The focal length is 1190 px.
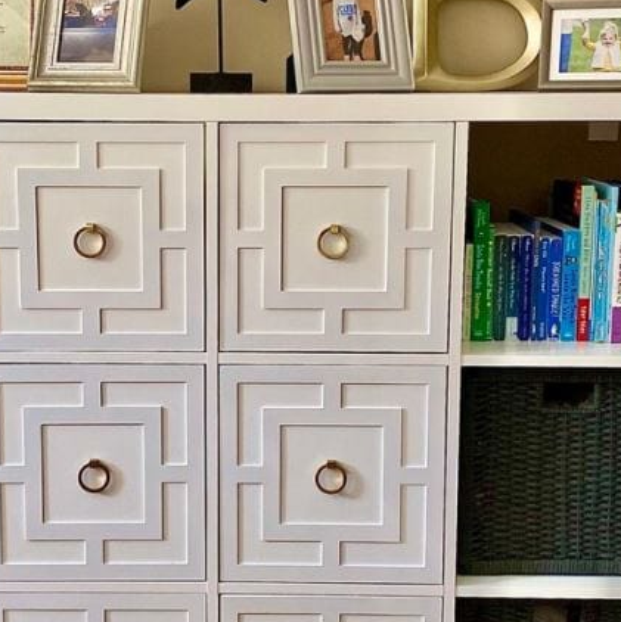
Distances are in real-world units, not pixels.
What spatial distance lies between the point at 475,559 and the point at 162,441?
1.73ft

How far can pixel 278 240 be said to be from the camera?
1746mm

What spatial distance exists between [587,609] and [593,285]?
1.69ft

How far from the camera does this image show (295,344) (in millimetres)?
1776

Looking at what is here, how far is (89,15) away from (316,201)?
469 mm

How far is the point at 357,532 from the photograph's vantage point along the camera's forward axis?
183cm

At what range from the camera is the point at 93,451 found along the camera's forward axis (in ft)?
5.87

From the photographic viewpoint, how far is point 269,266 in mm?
1755

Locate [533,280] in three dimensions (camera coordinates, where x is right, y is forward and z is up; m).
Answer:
(0.34, 1.88, 0.05)

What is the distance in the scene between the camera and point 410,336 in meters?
1.78

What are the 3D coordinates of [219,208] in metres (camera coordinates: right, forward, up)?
(-0.13, 1.73, 0.15)

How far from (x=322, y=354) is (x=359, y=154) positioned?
0.30 metres

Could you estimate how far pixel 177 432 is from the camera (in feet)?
5.88

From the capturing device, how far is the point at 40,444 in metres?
1.78

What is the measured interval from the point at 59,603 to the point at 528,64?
120cm

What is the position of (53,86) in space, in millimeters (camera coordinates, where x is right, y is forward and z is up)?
(-389, 1776, 341)

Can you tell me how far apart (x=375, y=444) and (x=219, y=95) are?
1.88ft

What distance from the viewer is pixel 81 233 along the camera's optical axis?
1723mm
